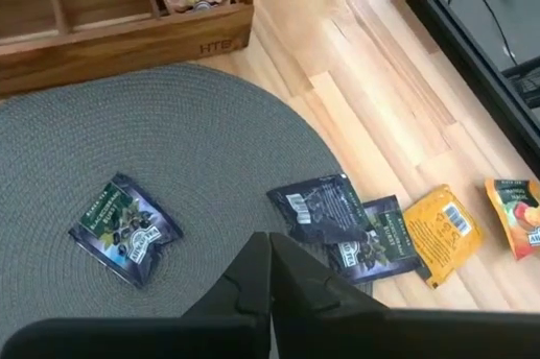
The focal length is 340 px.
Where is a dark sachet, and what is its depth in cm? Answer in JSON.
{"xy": [125, 230], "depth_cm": 26.1}
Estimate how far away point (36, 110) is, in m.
0.295
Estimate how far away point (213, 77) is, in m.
0.323
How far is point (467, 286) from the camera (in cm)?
29.0
